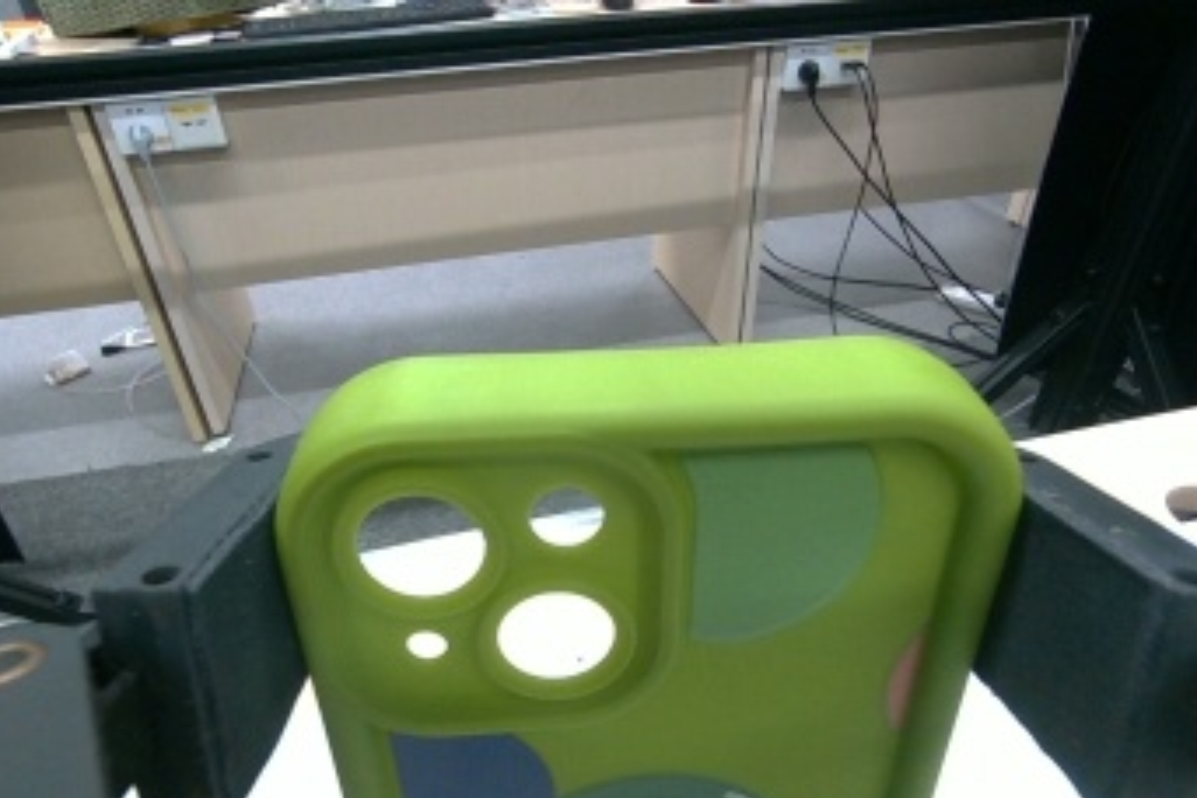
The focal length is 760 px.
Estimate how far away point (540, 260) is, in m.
2.41
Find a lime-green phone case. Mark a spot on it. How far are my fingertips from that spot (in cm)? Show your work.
Where the fingertips would meet: pixel (627, 471), depth ~ 11.4 cm
Lime-green phone case: pixel (677, 673), depth ~ 8.3 cm
Forward = object depth - fingertip depth = 8.3 - 11.4 = -3.1 cm
Right of the fingertips ~ 0.3 cm
Down from the fingertips ~ 2.0 cm
Total distance = sqrt(forward**2 + right**2 + down**2) = sqrt((-3.1)**2 + 0.3**2 + 2.0**2) = 3.7 cm
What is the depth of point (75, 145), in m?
1.25
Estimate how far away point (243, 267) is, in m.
1.47
